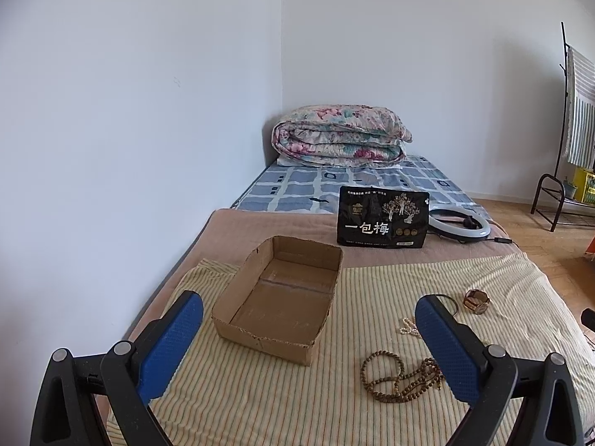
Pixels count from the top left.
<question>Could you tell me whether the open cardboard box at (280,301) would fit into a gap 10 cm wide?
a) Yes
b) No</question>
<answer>b</answer>
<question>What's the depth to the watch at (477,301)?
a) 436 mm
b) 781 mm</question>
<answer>a</answer>
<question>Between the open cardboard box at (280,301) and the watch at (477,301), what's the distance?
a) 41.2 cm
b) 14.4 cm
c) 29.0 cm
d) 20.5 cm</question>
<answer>a</answer>
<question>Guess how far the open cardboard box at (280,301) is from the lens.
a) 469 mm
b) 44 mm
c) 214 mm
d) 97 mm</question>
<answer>a</answer>
